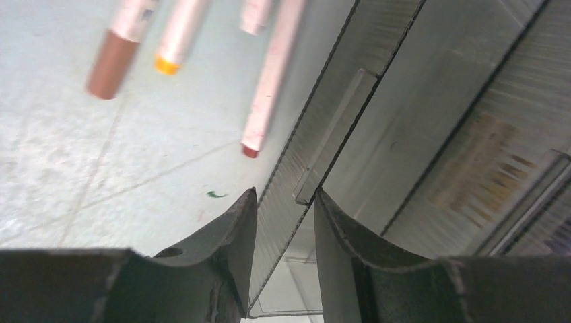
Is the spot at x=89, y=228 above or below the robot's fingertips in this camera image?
below
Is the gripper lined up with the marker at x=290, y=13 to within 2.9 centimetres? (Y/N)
N
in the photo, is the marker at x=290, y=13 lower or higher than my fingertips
higher
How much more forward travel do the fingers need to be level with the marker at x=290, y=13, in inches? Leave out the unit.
2.9
